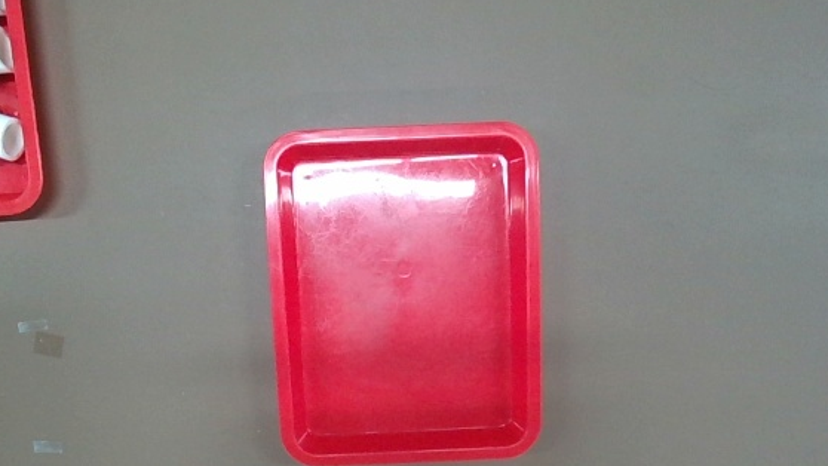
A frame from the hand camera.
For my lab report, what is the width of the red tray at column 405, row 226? 26.2 cm.
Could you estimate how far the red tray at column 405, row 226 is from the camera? 58.2 cm.
